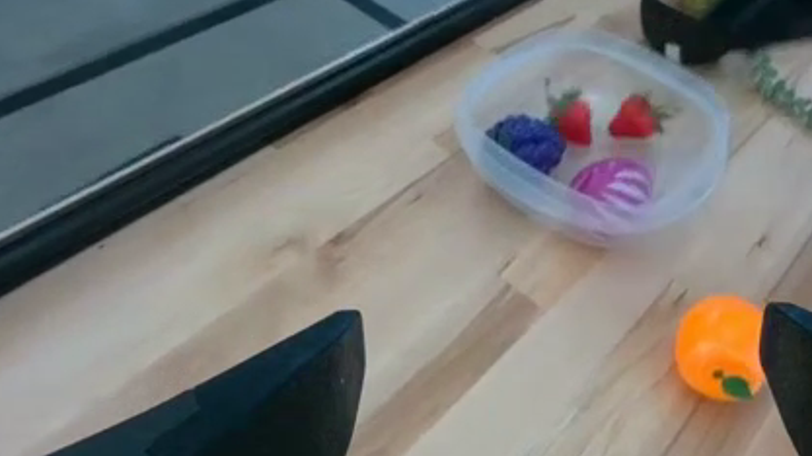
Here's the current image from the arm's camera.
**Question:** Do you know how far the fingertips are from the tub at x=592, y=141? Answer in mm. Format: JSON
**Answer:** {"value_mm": 379}

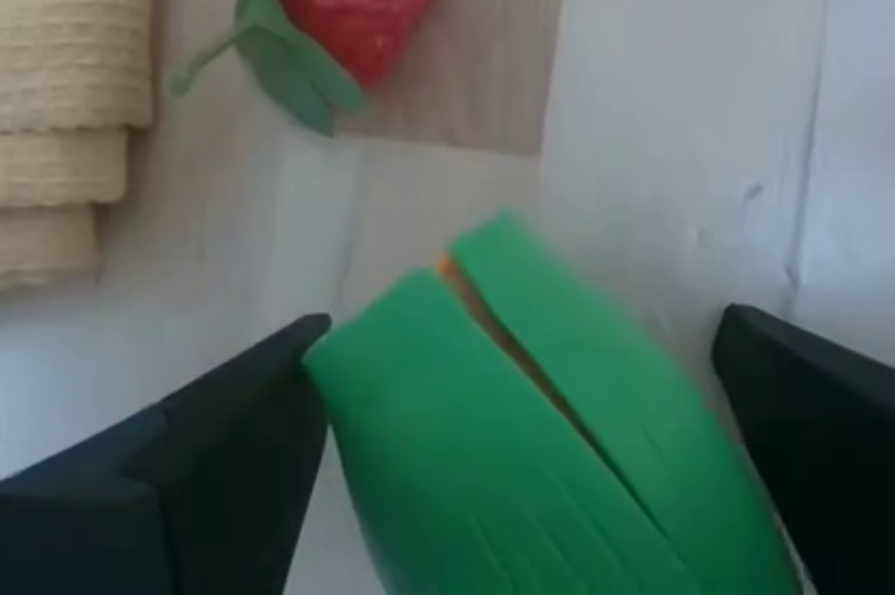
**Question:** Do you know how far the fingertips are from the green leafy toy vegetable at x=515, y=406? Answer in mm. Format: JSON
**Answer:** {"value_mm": 31}

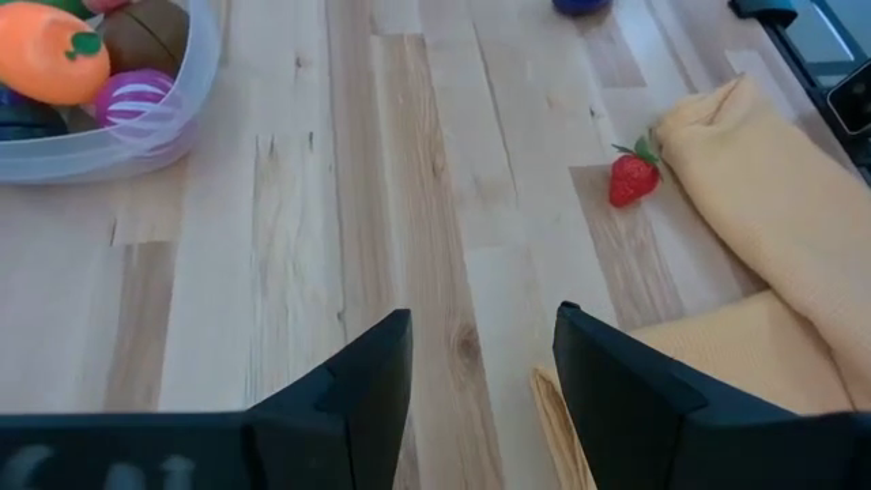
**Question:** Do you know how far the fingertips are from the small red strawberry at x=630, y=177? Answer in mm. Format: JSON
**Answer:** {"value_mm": 225}

